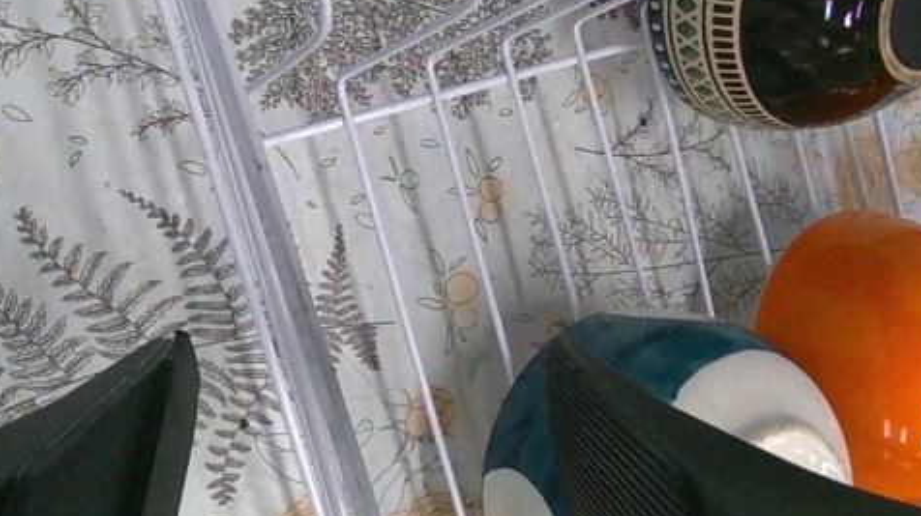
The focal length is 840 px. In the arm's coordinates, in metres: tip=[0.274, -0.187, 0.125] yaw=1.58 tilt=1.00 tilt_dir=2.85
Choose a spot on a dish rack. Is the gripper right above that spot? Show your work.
Dish rack: at (564, 6)
Where the gripper would land: (215, 324)
Offset right in the picture ≈ 0.127 m
Offset up in the picture ≈ 0.115 m
Picture right, in the arm's axes = (cos(yaw), sin(yaw)) = (cos(1.58), sin(1.58)) = (-0.009, 1.000)
Picture up, in the arm's axes = (-sin(yaw), cos(yaw)) = (-1.000, -0.009)
Move = offset right * picture right + offset up * picture up = 0.127 * (-0.009, 1.000) + 0.115 * (-1.000, -0.009) = (-0.116, 0.126) m
Goal = tip + move = (0.274, -0.187) + (-0.116, 0.126) = (0.158, -0.061) m
Distance to move = sqrt((-0.116)^2 + 0.126^2) = 0.171 m
Lined up (within 0.02 m)? 0.171 >= 0.02, so no
